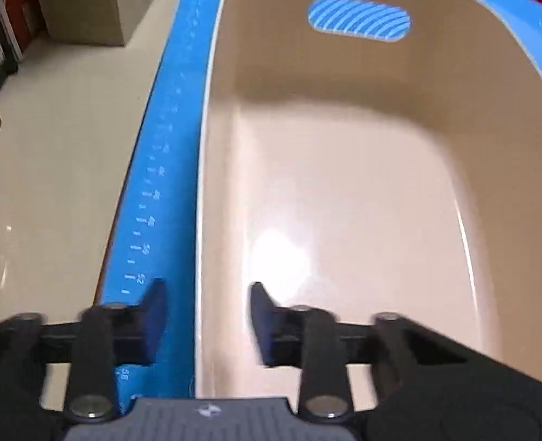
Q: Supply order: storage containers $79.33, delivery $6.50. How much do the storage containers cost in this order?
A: The storage containers cost $79.33.
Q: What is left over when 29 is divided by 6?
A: The remainder is 5.
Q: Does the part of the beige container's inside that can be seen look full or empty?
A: It looks empty.
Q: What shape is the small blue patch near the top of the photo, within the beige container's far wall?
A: The blue patch is oval.
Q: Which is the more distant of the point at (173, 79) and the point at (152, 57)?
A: point at (152, 57)
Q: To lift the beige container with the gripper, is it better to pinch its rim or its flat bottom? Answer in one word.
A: Rim
